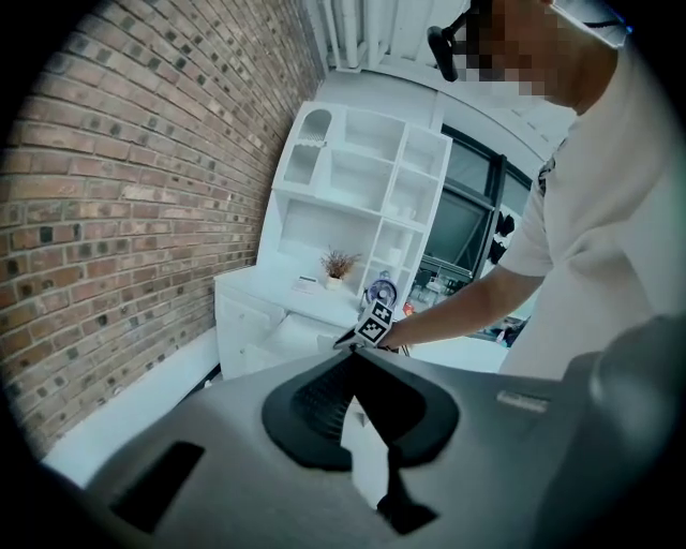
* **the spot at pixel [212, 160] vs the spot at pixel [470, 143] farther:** The spot at pixel [470, 143].
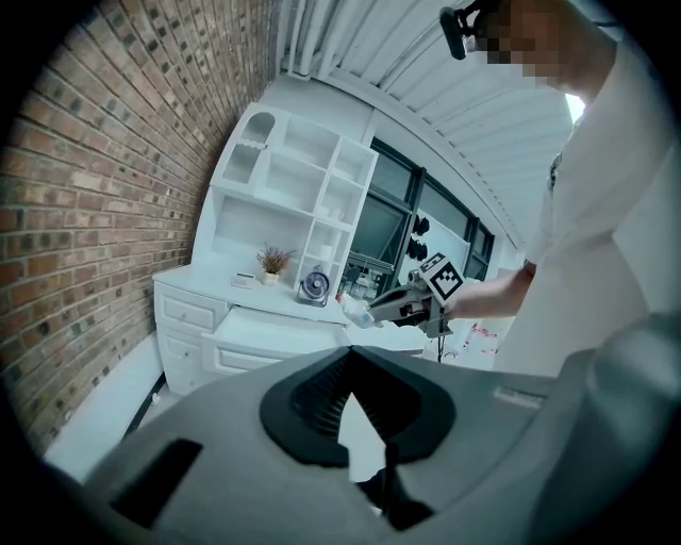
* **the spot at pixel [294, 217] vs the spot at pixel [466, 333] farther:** The spot at pixel [466, 333].
